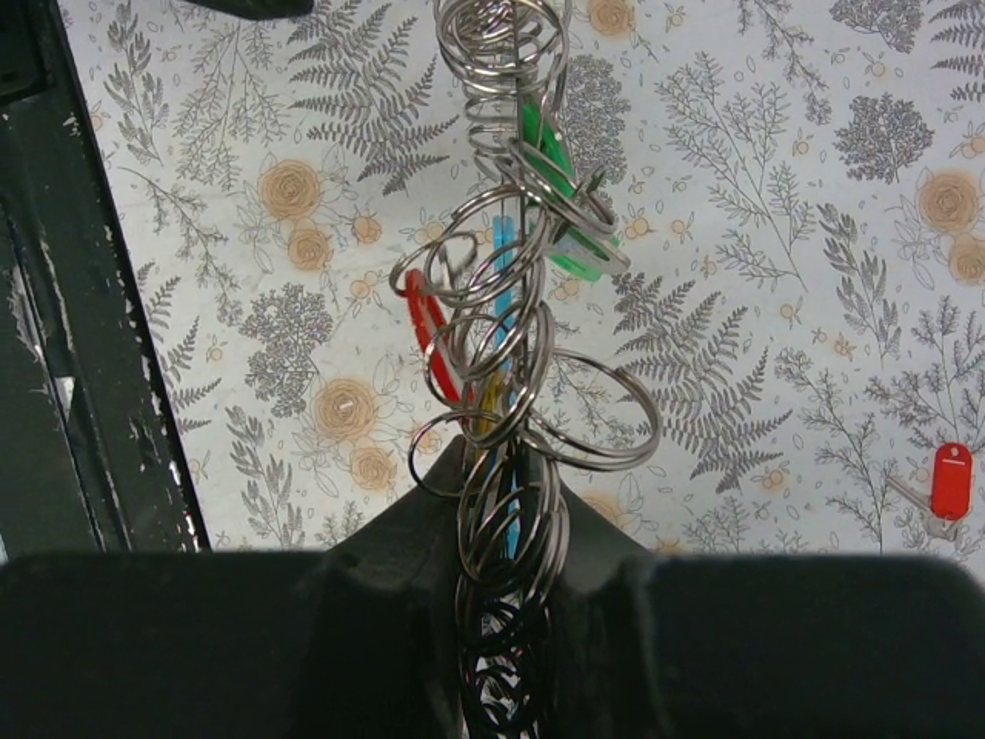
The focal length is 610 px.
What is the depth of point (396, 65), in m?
0.393
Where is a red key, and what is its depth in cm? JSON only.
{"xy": [951, 461], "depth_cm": 38.0}
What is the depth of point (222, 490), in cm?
38.6
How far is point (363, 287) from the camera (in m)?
0.389
